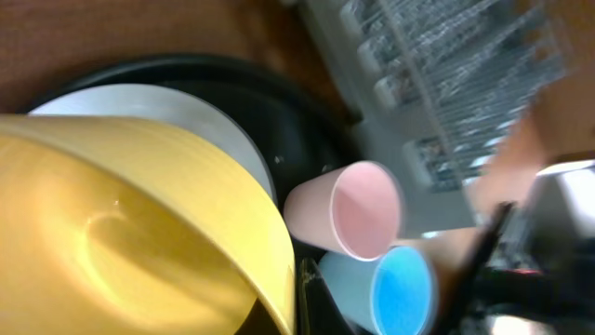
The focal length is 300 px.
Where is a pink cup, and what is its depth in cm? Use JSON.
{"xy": [358, 209], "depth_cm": 27.2}
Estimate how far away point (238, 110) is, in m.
0.279
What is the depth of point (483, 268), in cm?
45.7
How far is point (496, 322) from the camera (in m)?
0.446
